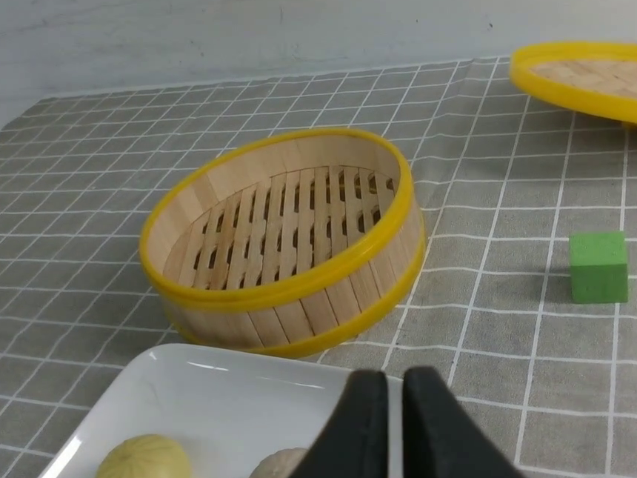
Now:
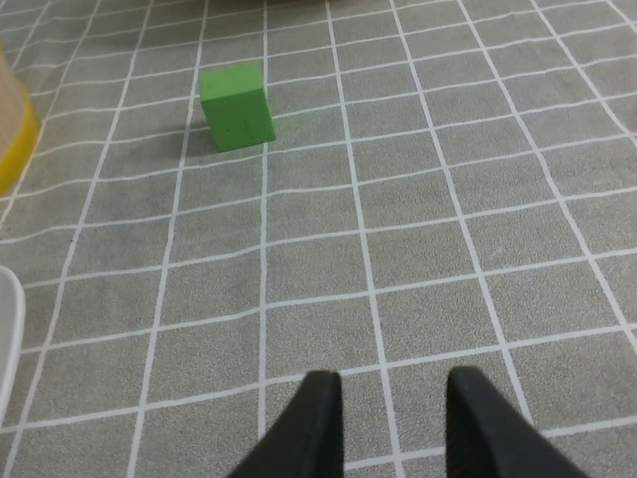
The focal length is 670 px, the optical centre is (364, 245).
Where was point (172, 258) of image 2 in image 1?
[531, 401]
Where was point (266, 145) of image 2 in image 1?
[618, 306]
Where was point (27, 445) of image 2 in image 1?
out of view
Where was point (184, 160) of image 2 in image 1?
[543, 304]
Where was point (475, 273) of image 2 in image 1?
out of view
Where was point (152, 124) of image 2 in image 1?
[516, 261]
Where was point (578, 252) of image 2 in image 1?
out of view
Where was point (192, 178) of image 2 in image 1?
[550, 325]
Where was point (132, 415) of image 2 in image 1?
out of view
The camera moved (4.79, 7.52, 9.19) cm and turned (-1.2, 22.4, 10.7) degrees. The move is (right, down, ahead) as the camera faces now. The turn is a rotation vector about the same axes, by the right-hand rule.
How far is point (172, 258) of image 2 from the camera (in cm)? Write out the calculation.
In image 1: (531, 401)
Lens distortion: small
Without the rotation = (531, 401) rotated by (1.2, -22.4, -10.7) degrees = (290, 374)
Shift in x = 290 - 172 = 118 px
Pixels from centre = 290 - 364 = -74 px
Depth = (focal length × move right - pixels from centre × move ahead) / shift = (670 × 4.79 - (-74) × 9.19) / 118 = (3209.3 - (-680.06)) / 118 = 3889.36 / 118 = 33.0 cm
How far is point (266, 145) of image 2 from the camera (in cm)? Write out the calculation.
In image 1: (618, 306)
Lens distortion: small
Without the rotation = (618, 306) rotated by (1.2, -22.4, -10.7) degrees = (351, 267)
Shift in y = 267 - 145 = 122 px
Pixels from centre = 267 - 245 = 22 px
Depth = (focal length × move down - pixels from centre × move ahead) / shift = (670 × 7.52 - 22 × 9.19) / 122 = (5038.4 - 202.18) / 122 = 4836.22 / 122 = 39.6 cm
